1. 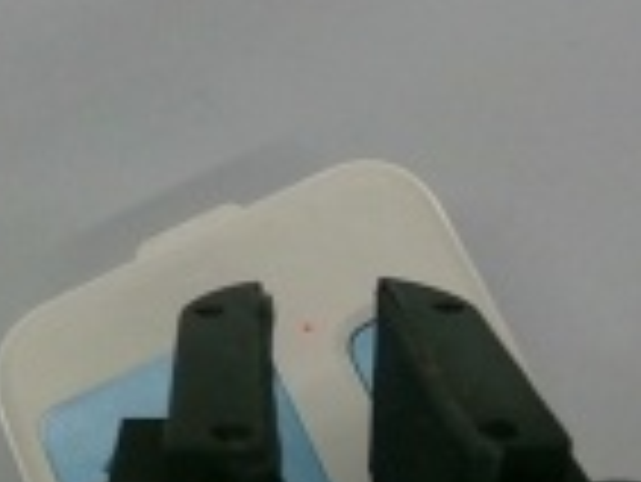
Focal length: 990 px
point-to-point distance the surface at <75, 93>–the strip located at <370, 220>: 0.069 metres
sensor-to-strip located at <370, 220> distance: 0.145 metres
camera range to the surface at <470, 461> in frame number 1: 0.076 metres
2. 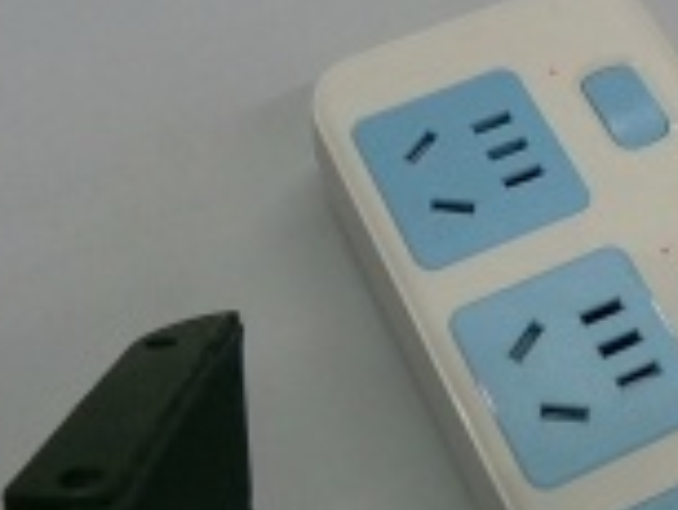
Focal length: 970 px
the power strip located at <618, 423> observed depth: 0.151 metres
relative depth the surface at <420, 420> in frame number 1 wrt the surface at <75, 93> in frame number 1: -0.094 metres
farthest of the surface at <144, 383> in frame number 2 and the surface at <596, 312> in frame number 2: The surface at <596, 312> in frame number 2
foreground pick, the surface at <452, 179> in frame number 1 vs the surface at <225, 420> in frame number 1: The surface at <225, 420> in frame number 1
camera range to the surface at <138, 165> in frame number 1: 0.178 metres
